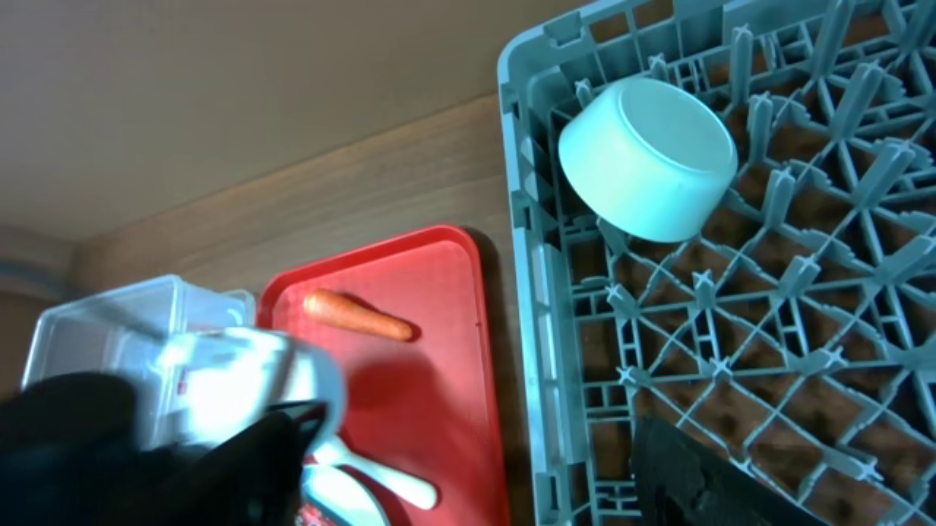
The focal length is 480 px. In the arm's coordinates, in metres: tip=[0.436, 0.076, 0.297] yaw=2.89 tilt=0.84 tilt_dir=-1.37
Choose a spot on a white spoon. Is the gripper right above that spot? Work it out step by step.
White spoon: at (407, 484)
Where the gripper would land: (642, 418)
Offset right in the image ≈ -0.205 m
Offset up in the image ≈ -0.059 m
Image right, in the arm's axes = (cos(yaw), sin(yaw)) = (cos(2.89), sin(2.89)) = (-0.969, 0.249)
Image up, in the arm's axes = (-sin(yaw), cos(yaw)) = (-0.249, -0.969)
Move = offset right · image right + offset up · image up = -0.205 · (-0.969, 0.249) + (-0.059) · (-0.249, -0.969) = (0.213, 0.006) m
Target = tip + move = (0.436, 0.076) + (0.213, 0.006) = (0.649, 0.082) m
Length of the move = √(0.213² + 0.006²) = 0.213 m
Lined up (within 0.02 m)? 0.213 ≥ 0.02, so no
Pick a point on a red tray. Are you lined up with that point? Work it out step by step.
Red tray: at (420, 422)
Where the gripper would land: (642, 418)
Offset right in the image ≈ -0.197 m
Offset up in the image ≈ -0.006 m
Image right, in the arm's axes = (cos(yaw), sin(yaw)) = (cos(2.89), sin(2.89)) = (-0.969, 0.249)
Image up, in the arm's axes = (-sin(yaw), cos(yaw)) = (-0.249, -0.969)
Move = offset right · image right + offset up · image up = -0.197 · (-0.969, 0.249) + (-0.006) · (-0.249, -0.969) = (0.192, -0.043) m
Target = tip + move = (0.436, 0.076) + (0.192, -0.043) = (0.628, 0.033) m
Length of the move = √(0.192² + (-0.043)²) = 0.197 m
Lined up (within 0.02 m)? 0.197 ≥ 0.02, so no
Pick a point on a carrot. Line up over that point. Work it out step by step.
Carrot: at (332, 309)
Where the gripper would land: (642, 418)
Offset right in the image ≈ -0.287 m
Offset up in the image ≈ 0.103 m
Image right, in the arm's axes = (cos(yaw), sin(yaw)) = (cos(2.89), sin(2.89)) = (-0.969, 0.249)
Image up, in the arm's axes = (-sin(yaw), cos(yaw)) = (-0.249, -0.969)
Move = offset right · image right + offset up · image up = -0.287 · (-0.969, 0.249) + 0.103 · (-0.249, -0.969) = (0.252, -0.171) m
Target = tip + move = (0.436, 0.076) + (0.252, -0.171) = (0.688, -0.095) m
Length of the move = √(0.252² + (-0.171)²) = 0.305 m
Lined up already (within 0.02 m)? 0.305 ≥ 0.02, so no
